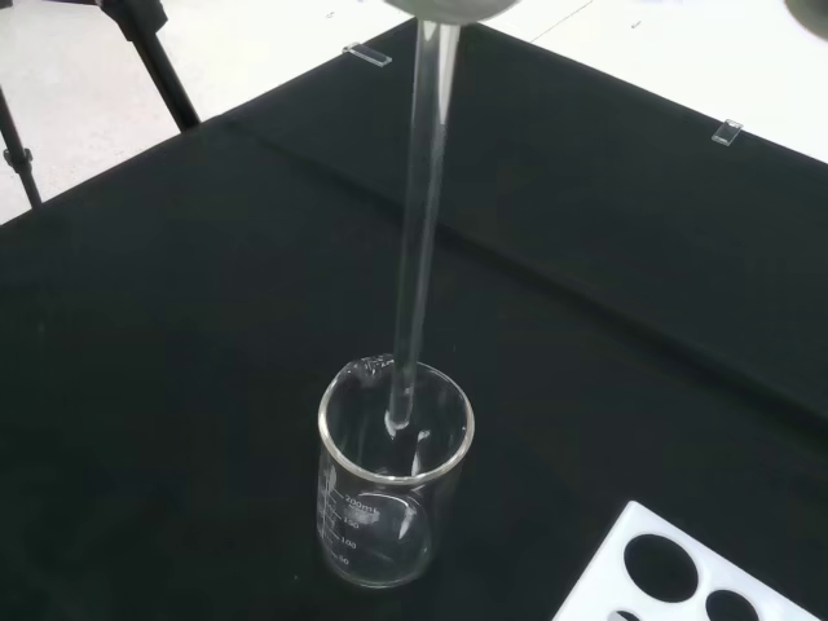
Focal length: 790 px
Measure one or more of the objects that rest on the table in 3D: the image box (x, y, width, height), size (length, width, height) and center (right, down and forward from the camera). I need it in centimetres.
- glass beaker: [317, 354, 158, 235], [6.5, 6.3, 9.9], [-1.4, 8.2, 37.1] cm

